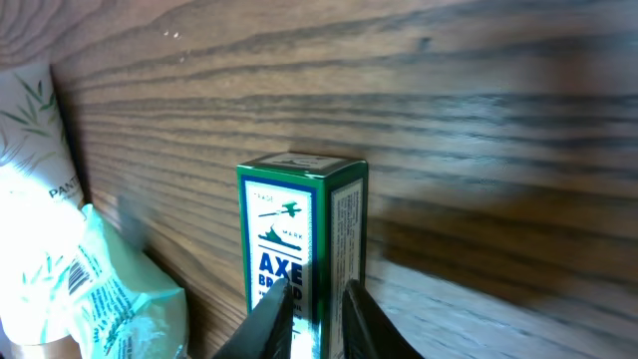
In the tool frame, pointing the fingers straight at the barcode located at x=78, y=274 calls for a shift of 0.12 metres left and 0.04 metres down.
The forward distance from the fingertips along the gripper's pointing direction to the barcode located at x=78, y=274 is 0.06 metres.
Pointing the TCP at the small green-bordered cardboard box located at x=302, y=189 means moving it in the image up.
